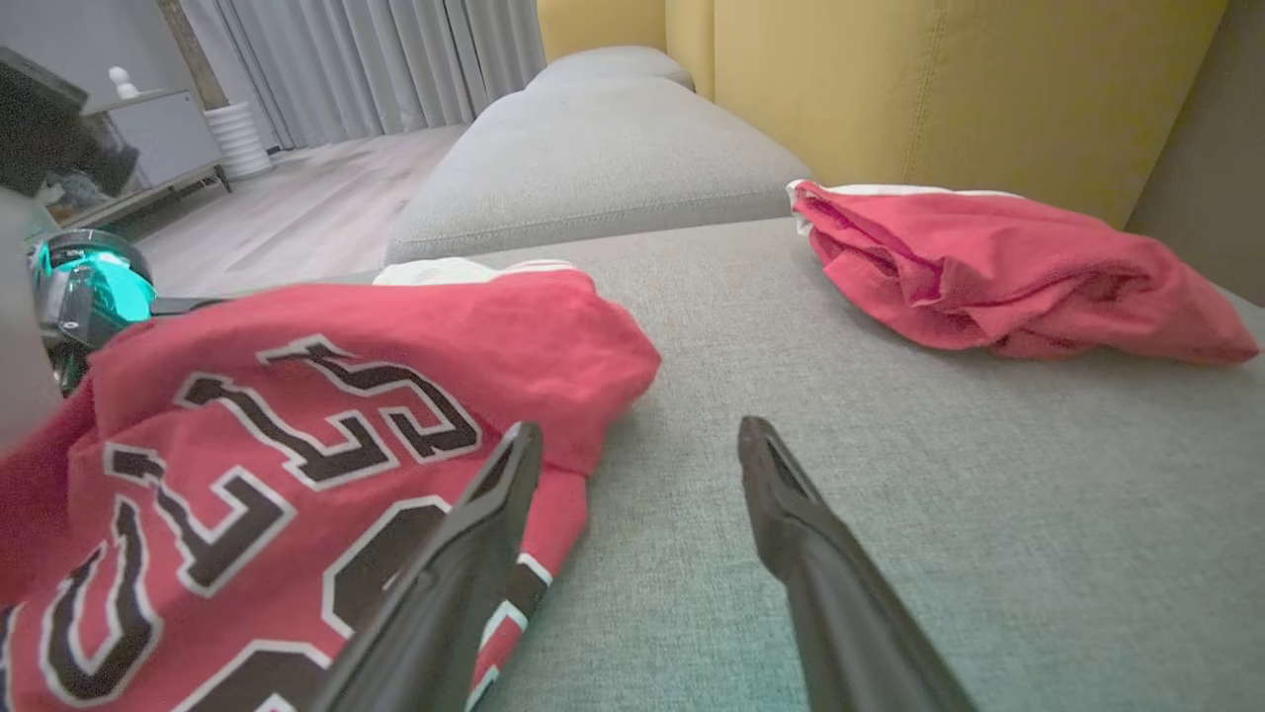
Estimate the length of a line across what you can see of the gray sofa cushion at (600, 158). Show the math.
Actual span ≈ 47.6 cm
Endpoints: (427, 180), (770, 138)
Span in pixels = sqrt((770 - 427)^2 + (180 - 138)^2) = 346 px
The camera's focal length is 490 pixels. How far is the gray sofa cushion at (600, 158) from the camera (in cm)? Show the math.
Depth = focal length * actual span / span in pixels = 490 * 47.6 / 346 = 67.4 cm
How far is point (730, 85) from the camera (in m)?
1.143
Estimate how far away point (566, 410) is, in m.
0.164
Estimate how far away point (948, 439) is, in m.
0.177
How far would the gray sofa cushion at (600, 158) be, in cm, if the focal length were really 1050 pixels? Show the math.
Depth = focal length * actual span / span in pixels = 1050 * 47.6 / 346 = 144.5 cm
